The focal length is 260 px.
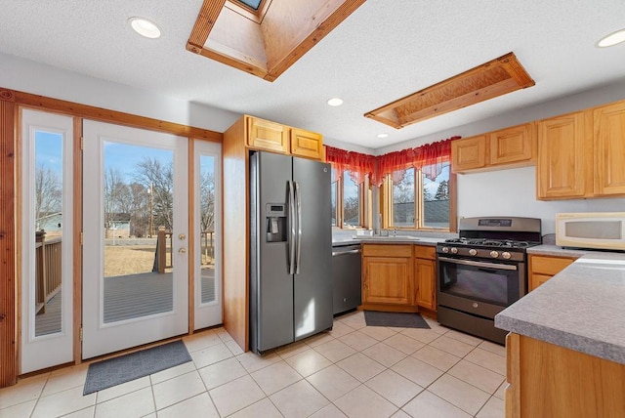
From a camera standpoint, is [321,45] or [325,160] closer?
[321,45]

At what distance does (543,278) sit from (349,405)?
6.54 ft

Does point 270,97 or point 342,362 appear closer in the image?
point 342,362

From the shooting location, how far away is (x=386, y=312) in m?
3.40

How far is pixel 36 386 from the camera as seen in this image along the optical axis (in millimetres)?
1905

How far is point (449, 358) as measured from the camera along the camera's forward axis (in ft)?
7.48

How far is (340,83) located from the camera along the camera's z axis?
2.38 meters

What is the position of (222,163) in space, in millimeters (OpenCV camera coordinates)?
(-1015, -510, 2949)

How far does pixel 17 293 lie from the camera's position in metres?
1.95

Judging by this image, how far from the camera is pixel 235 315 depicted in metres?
2.62

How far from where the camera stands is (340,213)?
13.6 feet

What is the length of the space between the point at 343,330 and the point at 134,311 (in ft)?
6.82

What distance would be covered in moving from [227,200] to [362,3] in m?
2.12

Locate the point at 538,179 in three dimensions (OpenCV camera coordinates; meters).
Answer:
(2.26, -0.30, 2.62)

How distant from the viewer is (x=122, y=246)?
243cm

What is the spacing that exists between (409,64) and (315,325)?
8.26ft

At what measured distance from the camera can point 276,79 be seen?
7.57ft

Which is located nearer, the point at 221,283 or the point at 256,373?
the point at 256,373

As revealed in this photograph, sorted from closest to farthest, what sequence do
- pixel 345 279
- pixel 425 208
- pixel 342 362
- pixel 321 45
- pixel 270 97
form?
pixel 321 45 → pixel 342 362 → pixel 270 97 → pixel 345 279 → pixel 425 208

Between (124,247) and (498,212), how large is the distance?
406cm

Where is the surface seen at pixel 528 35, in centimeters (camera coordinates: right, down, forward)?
(144, -115, 174)

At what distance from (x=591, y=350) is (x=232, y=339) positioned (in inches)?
106

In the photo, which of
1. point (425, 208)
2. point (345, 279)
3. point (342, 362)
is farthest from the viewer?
point (425, 208)
